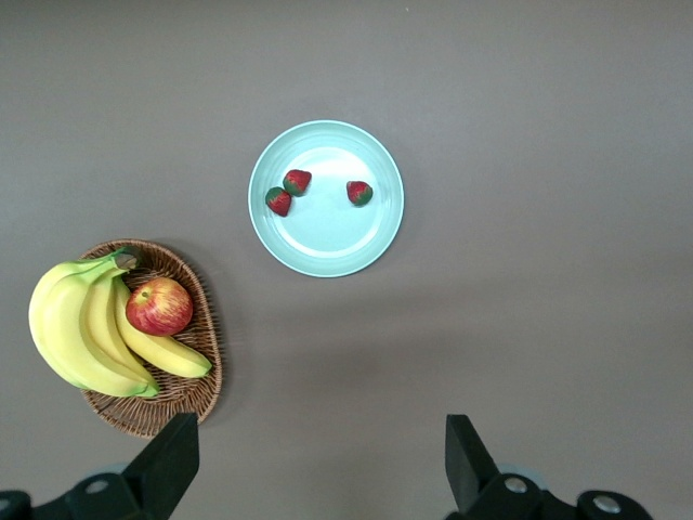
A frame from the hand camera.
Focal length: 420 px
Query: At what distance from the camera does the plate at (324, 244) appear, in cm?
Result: It's 55.6 cm away.
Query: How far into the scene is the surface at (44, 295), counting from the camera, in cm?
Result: Around 47.5 cm.
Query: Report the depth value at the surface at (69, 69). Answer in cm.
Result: The surface at (69, 69) sits about 54.6 cm away.
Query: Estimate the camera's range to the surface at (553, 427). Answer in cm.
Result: About 58.6 cm.
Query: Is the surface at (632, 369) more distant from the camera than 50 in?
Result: nope
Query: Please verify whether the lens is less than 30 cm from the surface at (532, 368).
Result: nope
